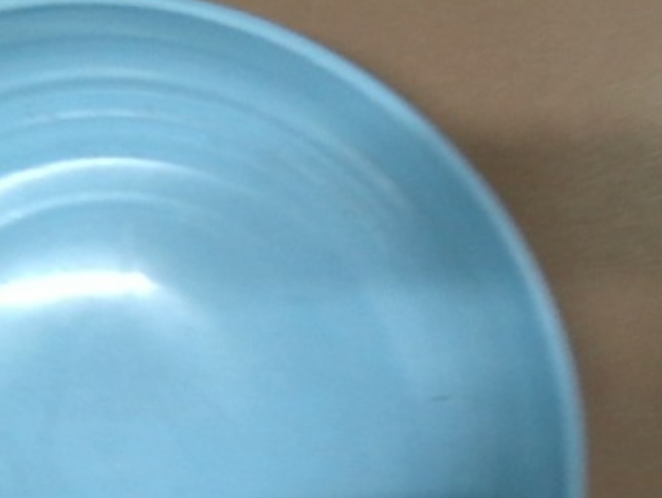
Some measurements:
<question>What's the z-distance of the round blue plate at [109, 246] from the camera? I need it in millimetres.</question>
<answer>The round blue plate at [109, 246] sits 185 mm from the camera.</answer>
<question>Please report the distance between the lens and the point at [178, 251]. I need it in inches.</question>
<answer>From where the picture was taken, the point at [178, 251] is about 7.3 in away.</answer>
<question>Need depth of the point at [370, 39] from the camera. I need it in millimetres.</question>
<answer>The point at [370, 39] sits 187 mm from the camera.</answer>
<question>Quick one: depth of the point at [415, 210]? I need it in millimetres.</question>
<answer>The depth of the point at [415, 210] is 173 mm.</answer>
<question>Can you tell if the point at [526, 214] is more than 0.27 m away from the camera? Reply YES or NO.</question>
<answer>NO</answer>
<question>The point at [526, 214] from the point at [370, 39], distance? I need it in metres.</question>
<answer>The vector from the point at [526, 214] to the point at [370, 39] has a length of 0.051 m.</answer>
